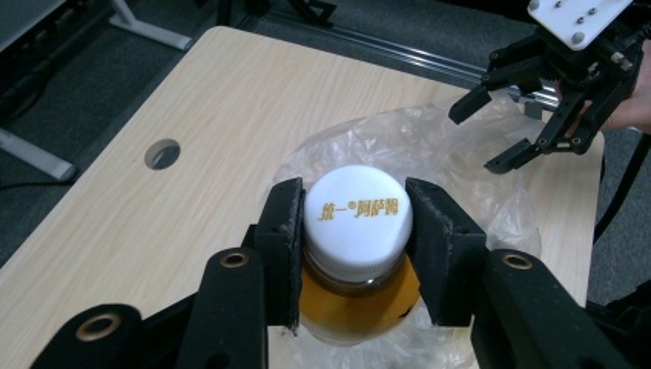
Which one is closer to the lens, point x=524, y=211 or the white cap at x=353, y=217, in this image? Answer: Closer: the white cap at x=353, y=217
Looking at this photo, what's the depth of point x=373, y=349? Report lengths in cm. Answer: That's 27.1 cm.
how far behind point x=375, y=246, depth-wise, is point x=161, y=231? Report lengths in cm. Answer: Approximately 31.3 cm.
